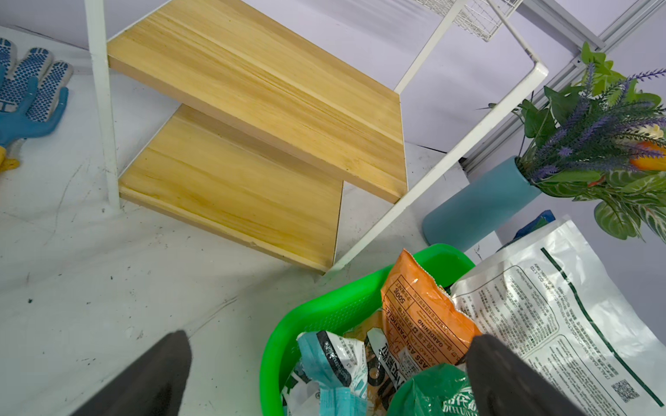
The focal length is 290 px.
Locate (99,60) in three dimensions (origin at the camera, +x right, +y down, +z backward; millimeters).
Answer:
(-177, -105, -215)

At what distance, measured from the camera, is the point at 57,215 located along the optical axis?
13.16 inches

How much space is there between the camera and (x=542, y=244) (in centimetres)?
30.4

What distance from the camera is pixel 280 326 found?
0.947 ft

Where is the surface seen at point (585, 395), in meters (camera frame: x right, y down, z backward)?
(0.241, 0.166, -0.292)

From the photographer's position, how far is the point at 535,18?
560 millimetres

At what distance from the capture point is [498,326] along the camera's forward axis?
1.074 ft

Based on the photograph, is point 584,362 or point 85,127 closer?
point 584,362

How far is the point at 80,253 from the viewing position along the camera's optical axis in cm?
32.7

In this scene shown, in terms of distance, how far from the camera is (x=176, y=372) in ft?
0.295

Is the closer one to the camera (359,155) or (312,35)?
(359,155)

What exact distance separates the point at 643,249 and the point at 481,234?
1.090ft

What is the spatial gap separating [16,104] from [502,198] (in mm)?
707

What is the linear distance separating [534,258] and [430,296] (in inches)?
4.43

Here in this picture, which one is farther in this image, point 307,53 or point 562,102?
point 562,102

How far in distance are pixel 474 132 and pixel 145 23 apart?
11.74 inches

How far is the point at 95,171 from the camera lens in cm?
37.7
